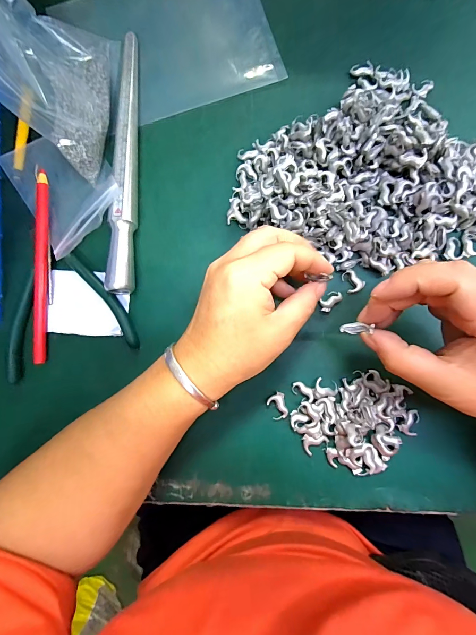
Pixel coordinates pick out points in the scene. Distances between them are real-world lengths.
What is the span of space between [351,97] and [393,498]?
327 mm

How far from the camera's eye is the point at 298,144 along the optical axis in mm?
272

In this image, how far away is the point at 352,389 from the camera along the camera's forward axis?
25.1 cm

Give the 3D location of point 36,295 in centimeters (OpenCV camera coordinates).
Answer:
(-17.3, -1.9, 27.3)

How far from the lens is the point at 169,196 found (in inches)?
11.35

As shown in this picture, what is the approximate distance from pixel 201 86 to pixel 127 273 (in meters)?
0.192

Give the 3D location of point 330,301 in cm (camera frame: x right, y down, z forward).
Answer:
(7.7, -1.3, 26.3)

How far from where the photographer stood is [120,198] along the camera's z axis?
0.267 meters

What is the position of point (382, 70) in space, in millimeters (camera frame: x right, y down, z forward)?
(130, -221, 285)

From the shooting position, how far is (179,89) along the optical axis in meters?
0.299

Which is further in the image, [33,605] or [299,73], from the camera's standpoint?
[299,73]

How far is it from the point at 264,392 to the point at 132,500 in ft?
0.398

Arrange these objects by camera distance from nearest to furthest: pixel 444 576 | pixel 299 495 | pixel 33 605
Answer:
pixel 33 605
pixel 299 495
pixel 444 576

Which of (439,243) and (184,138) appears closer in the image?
(439,243)

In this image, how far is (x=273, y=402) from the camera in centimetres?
25.9

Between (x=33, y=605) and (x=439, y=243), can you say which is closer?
(x=33, y=605)

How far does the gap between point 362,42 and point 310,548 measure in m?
0.445

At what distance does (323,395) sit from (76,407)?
215mm

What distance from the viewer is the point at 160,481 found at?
0.265 m

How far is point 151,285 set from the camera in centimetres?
28.3

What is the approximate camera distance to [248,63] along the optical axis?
297 millimetres

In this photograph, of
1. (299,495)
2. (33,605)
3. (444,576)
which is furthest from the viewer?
(444,576)

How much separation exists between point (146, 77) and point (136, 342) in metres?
0.251
